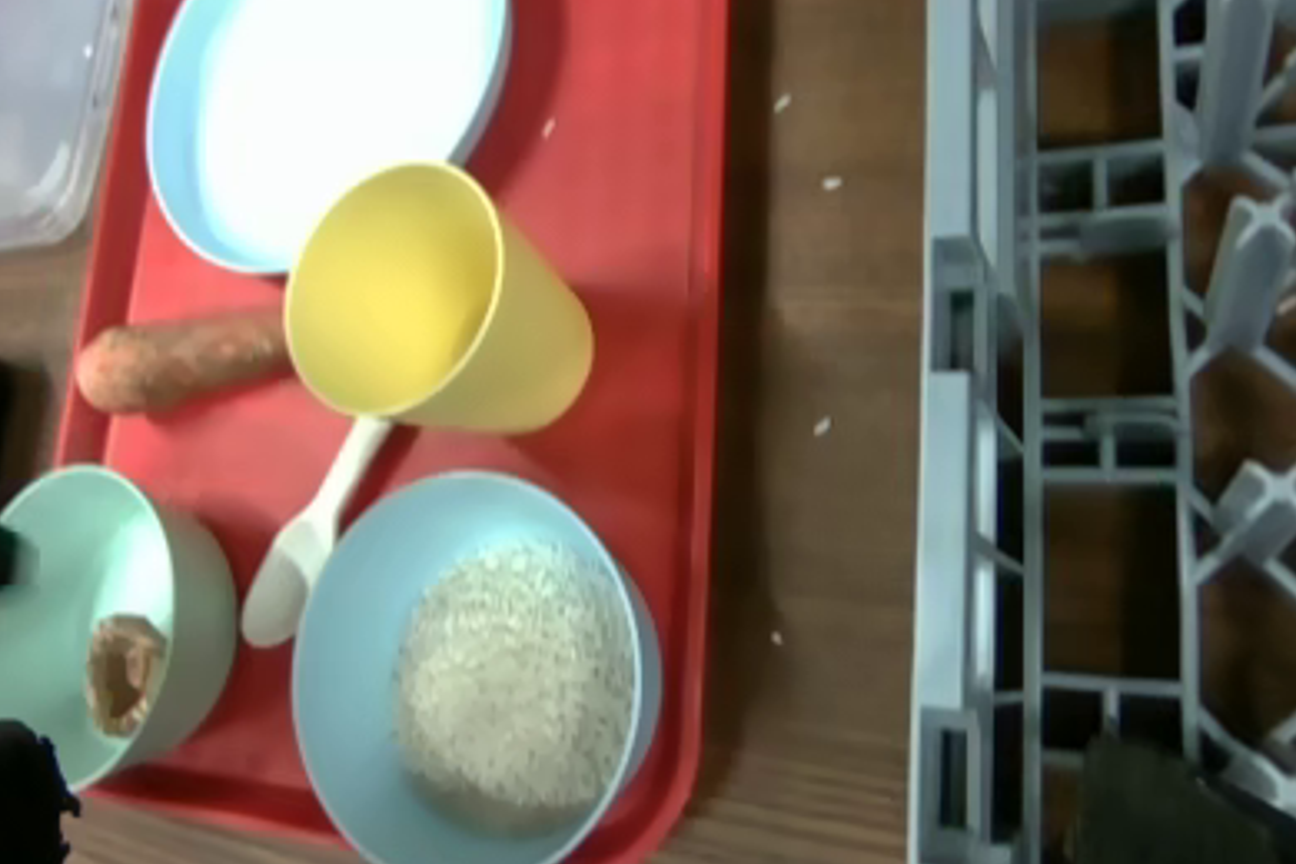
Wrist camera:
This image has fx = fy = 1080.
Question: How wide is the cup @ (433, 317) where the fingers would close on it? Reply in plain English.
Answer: I'd put it at 9.4 centimetres.

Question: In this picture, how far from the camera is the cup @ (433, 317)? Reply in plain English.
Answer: Its depth is about 35.7 centimetres.

